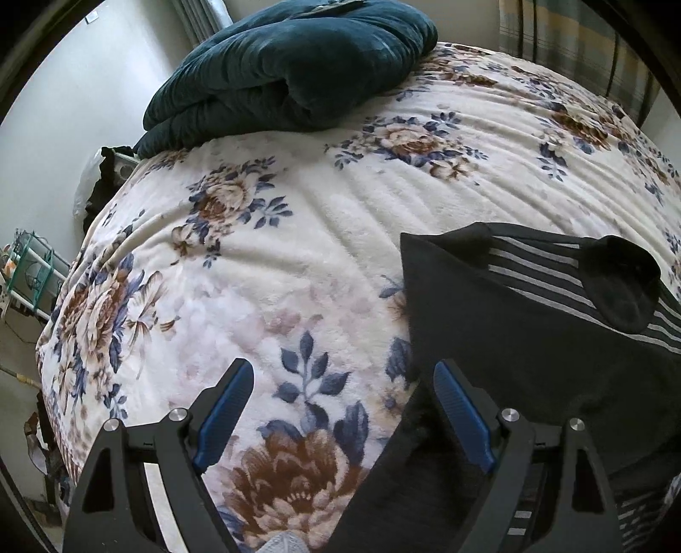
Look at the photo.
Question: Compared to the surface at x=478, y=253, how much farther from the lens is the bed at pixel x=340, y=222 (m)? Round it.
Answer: About 0.05 metres.

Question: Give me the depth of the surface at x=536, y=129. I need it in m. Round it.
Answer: About 0.30 metres.

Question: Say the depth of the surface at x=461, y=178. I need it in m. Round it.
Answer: About 0.28 metres.

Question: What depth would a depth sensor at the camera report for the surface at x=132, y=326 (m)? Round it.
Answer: About 0.27 metres.

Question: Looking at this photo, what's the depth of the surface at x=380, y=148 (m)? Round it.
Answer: About 0.32 metres.

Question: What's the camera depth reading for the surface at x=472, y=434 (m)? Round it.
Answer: About 0.07 metres.

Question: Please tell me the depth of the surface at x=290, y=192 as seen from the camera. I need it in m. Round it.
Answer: About 0.31 metres.

